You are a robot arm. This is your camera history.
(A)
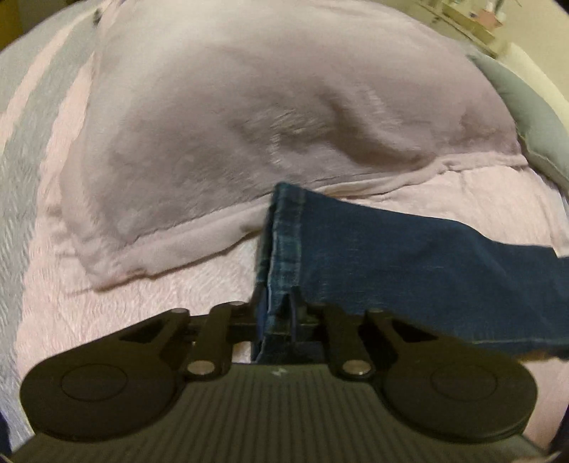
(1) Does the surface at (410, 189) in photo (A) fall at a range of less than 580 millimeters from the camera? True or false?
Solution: true
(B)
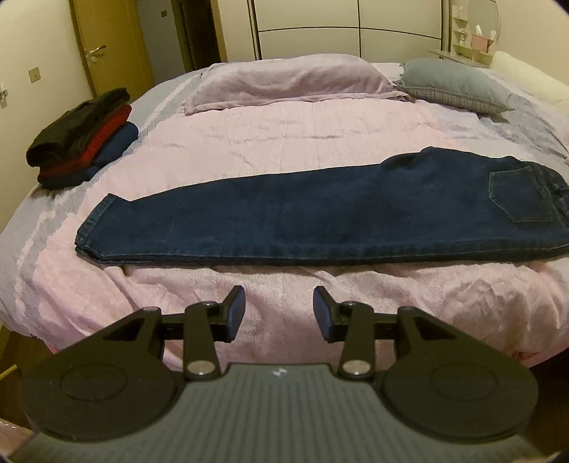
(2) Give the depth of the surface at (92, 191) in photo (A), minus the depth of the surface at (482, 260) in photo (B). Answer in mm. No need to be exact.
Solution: -122 millimeters
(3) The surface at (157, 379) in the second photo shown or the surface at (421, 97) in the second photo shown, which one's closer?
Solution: the surface at (157, 379) in the second photo shown
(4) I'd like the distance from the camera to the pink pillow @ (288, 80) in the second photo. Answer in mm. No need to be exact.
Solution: 733 millimeters
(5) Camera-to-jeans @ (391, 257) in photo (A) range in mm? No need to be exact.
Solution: 194 millimeters
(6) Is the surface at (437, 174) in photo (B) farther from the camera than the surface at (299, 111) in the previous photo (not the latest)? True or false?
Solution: true
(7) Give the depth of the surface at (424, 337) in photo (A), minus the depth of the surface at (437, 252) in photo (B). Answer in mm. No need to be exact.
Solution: -179 millimeters
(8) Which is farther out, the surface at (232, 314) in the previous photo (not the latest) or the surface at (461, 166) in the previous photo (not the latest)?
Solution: the surface at (461, 166) in the previous photo (not the latest)
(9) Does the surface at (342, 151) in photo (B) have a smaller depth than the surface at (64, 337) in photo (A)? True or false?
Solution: false
